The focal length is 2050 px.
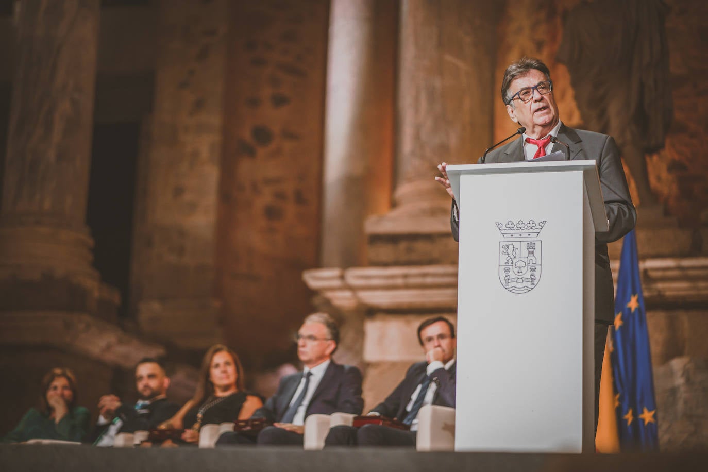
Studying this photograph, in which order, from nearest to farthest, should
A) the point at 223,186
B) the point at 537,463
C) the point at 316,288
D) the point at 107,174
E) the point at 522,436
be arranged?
the point at 537,463 < the point at 522,436 < the point at 316,288 < the point at 223,186 < the point at 107,174

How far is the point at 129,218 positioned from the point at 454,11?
11.9 m

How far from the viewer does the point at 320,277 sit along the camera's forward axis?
13992 millimetres

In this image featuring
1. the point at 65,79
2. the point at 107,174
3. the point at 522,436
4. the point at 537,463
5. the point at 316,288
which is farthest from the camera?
the point at 107,174

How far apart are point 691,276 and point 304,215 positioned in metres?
9.77

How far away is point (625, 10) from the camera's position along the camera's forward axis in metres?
13.9

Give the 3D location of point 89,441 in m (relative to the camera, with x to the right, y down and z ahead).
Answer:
(-1.58, 1.23, 12.25)

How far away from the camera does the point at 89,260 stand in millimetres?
16766

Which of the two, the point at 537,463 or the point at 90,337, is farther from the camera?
the point at 90,337

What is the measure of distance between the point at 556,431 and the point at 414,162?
942 cm

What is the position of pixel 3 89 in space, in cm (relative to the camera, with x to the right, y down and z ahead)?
(-430, -179, 2509)

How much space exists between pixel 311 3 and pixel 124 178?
16.9 feet

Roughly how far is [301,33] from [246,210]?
6.97 feet

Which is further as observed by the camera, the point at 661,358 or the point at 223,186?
the point at 223,186

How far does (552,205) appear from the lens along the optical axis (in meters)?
5.41

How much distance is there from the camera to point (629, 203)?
5945mm

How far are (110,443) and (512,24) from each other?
5.75 metres

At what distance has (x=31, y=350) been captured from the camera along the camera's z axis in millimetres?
15289

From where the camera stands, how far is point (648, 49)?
13742 millimetres

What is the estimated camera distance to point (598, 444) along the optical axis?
977 cm

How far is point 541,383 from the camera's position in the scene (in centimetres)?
518

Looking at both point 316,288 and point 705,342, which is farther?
point 316,288

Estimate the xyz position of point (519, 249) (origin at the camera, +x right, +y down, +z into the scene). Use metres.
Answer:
(0.44, 0.03, 5.38)
